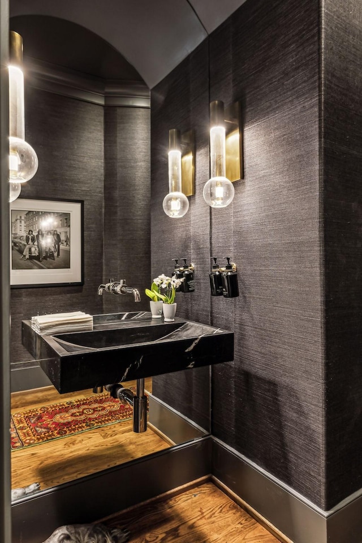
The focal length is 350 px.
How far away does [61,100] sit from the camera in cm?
157

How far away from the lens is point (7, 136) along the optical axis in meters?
0.32

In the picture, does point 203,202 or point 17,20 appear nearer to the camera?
point 17,20

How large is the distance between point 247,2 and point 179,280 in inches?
56.5

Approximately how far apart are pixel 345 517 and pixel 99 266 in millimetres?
1510

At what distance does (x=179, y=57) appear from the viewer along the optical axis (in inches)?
79.5

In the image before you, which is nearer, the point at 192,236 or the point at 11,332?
the point at 11,332

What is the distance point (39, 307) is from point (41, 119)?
83 centimetres

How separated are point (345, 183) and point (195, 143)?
2.97ft

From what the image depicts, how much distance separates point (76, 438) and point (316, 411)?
108 centimetres

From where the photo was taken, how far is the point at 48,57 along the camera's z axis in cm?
155

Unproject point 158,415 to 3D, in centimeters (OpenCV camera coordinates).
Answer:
(-12, 78, 187)

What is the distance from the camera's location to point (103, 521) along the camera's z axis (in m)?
1.59

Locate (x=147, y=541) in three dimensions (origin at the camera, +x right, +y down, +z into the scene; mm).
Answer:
(-146, 1175, 1508)

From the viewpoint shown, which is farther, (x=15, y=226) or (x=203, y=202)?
(x=203, y=202)

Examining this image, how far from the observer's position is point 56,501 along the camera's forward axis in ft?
4.93

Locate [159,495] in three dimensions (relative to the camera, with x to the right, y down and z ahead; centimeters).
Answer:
(-11, 114, 176)

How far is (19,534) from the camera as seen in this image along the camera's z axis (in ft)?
4.60

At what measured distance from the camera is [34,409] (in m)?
1.52

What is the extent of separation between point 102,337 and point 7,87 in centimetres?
147

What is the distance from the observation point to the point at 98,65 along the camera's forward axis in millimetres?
1680
